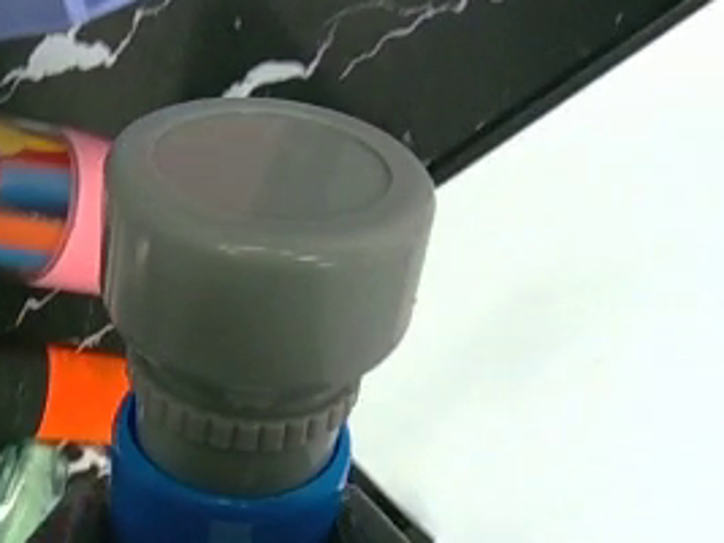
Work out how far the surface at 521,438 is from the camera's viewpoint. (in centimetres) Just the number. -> 36.6
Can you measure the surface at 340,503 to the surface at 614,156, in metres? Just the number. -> 0.207
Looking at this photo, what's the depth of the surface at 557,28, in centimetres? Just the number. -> 44.8
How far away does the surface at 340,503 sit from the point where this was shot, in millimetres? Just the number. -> 128
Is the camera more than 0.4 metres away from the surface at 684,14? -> No.
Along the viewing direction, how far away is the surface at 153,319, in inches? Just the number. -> 3.9
